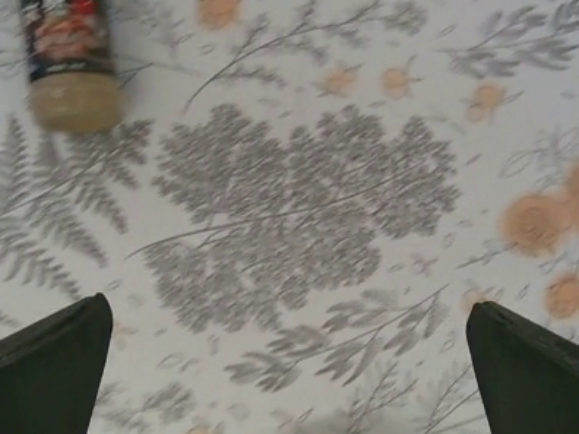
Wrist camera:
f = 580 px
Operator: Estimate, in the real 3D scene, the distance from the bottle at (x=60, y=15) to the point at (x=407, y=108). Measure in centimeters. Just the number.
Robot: 16.0
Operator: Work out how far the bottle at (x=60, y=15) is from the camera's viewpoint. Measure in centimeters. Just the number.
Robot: 23.6
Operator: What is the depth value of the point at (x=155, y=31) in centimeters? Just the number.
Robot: 27.7
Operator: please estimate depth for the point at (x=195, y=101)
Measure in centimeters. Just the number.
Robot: 27.4
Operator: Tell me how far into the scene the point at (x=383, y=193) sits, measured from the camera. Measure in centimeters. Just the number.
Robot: 27.6
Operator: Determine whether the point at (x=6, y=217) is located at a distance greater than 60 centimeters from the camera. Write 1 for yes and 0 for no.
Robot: 0
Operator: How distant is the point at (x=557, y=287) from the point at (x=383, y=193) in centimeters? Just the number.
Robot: 9.8
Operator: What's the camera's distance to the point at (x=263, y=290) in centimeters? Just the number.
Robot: 26.7
